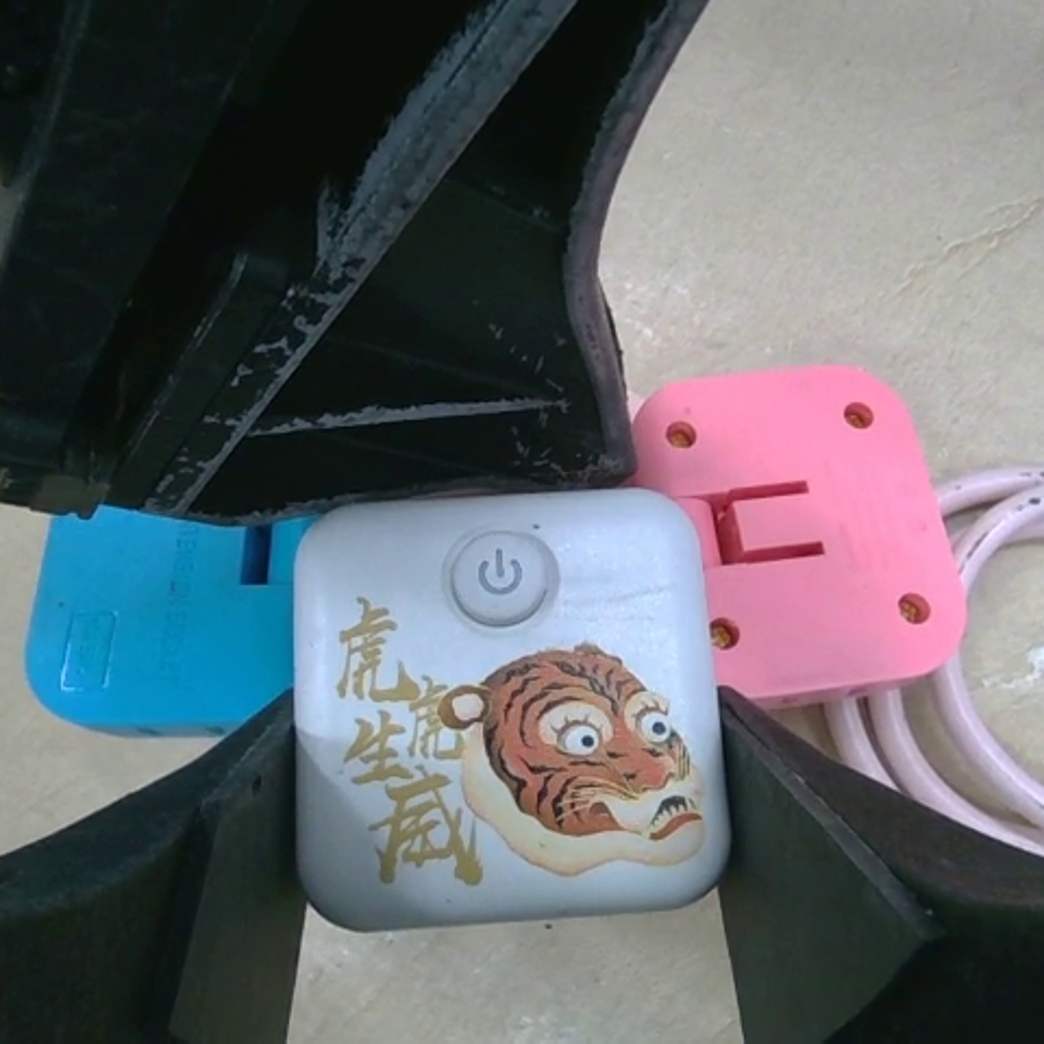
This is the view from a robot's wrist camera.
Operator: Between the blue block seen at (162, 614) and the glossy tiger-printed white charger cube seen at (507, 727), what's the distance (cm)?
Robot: Around 7.8 centimeters.
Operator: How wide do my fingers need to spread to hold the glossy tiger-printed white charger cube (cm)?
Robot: Around 5.4 centimeters.
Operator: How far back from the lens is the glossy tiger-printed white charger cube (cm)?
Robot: Around 12.0 centimeters.
